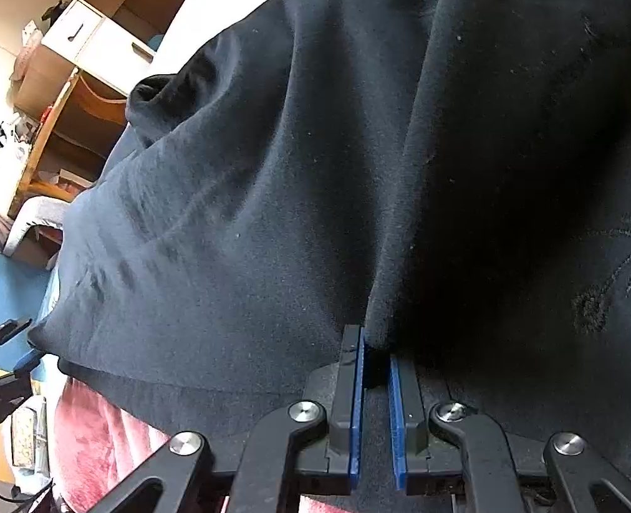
Need to know the nearer one: the point at [321, 441] or the point at [146, 263]. Reply in plain English.
Answer:
Between the point at [321, 441] and the point at [146, 263], the lens is nearest to the point at [321, 441].
Which is nearer to the camera, would you say: the pants located at [500, 111] or the point at [280, 383]? Reply in plain English.
Answer:
When the pants located at [500, 111] and the point at [280, 383] are compared by distance to the camera, the closer is the pants located at [500, 111].
How far is the point at [321, 441] located from the pants located at [500, 111]? Reply in plain English.
Answer:
Measured in 3D, the distance from the point at [321, 441] to the pants located at [500, 111] is 95 mm.
Check if the point at [141, 186] is closer to camera than the point at [473, 440].
Answer:
no
what depth is the point at [267, 101] at
Reply in plain English.
Answer:
From where the picture was taken, the point at [267, 101] is about 164 mm away.
What depth does the camera see the point at [300, 434] at? Reply in plain English.
Answer:
Along the camera's viewing axis, the point at [300, 434] is 75 mm out.
how far away is the point at [267, 101] from the point at [146, 263]
Reply in plain English.
Answer:
The distance of the point at [146, 263] from the point at [267, 101] is about 121 mm.
